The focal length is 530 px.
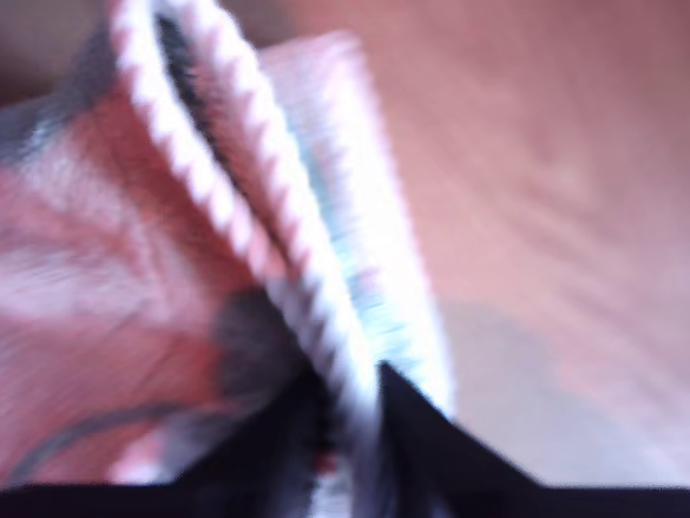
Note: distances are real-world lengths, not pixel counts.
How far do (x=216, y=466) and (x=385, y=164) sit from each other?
11.4 centimetres

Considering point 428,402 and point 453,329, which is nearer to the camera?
point 428,402

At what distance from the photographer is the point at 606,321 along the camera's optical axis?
0.604ft

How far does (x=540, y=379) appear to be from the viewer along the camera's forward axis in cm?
17.7

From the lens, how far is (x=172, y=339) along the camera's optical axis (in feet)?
0.45

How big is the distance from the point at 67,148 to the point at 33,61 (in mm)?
39

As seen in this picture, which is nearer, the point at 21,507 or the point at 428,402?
the point at 21,507

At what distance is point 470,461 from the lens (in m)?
0.08

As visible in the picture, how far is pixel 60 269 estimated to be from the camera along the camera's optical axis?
0.13 metres

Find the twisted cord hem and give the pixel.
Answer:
(254,205)

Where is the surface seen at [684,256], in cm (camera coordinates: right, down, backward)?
(12.2, -0.1, -19.4)

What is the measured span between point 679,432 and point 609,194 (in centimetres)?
8.7

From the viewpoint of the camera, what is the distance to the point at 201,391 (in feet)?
0.46

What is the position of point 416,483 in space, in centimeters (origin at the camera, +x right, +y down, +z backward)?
(1.2, 3.8, -8.9)

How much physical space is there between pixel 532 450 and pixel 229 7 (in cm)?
17.0

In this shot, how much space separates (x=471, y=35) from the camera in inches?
7.22

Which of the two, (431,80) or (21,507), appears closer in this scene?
(21,507)

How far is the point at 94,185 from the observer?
13.3 cm
